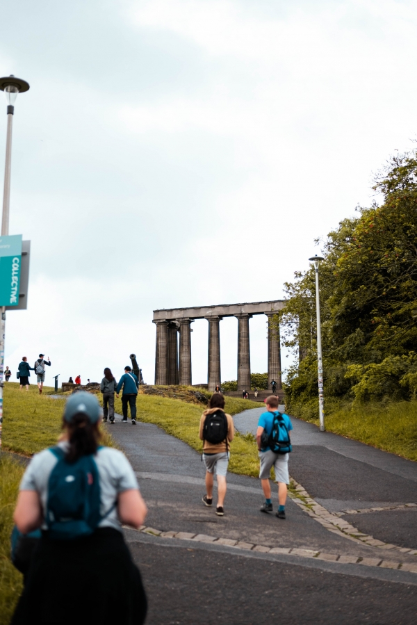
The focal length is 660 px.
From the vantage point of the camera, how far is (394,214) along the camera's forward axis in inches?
869

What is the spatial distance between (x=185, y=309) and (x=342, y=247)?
39.5 m

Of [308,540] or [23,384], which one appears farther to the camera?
[23,384]

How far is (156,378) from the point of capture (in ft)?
245

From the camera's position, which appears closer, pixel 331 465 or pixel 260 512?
pixel 260 512

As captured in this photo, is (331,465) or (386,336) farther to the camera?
(386,336)

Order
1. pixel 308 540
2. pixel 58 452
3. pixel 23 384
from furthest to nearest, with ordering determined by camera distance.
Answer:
1. pixel 23 384
2. pixel 308 540
3. pixel 58 452

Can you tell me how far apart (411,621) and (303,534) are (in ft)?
11.7

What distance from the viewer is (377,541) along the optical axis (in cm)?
985

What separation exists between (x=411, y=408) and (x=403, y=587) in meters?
16.0

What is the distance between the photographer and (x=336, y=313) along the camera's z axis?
30.5 meters

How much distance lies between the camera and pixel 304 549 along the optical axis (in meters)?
8.64

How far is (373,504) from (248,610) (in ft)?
23.4

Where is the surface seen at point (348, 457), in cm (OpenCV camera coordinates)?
(395, 408, 1858)

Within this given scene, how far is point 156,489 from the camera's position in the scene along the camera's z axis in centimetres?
1193

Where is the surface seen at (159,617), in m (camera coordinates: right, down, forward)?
(-0.44, 2.72, 5.88)

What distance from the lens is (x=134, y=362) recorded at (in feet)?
119

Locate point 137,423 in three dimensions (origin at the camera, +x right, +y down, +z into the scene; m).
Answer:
(-2.58, 4.00, 23.84)

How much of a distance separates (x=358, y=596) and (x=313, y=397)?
85.8ft

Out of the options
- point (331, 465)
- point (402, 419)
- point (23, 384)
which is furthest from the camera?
point (23, 384)

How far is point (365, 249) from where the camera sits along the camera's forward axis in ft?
78.3

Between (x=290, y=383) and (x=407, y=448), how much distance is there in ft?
53.5

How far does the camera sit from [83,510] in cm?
337
